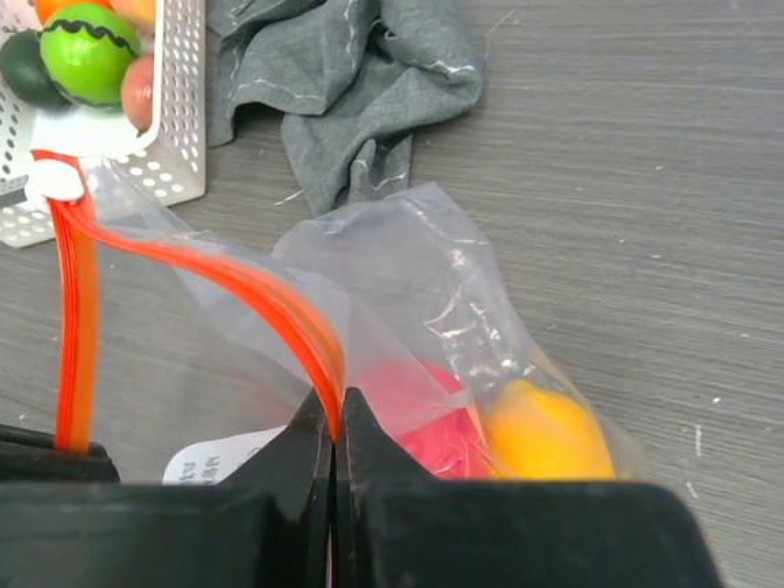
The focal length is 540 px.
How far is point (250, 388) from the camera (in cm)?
36.6
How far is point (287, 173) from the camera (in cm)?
42.1
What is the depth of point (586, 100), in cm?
37.1
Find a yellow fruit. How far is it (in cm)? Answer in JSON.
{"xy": [546, 437], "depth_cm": 25.7}
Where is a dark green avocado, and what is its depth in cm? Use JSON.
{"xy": [21, 67], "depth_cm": 47.4}
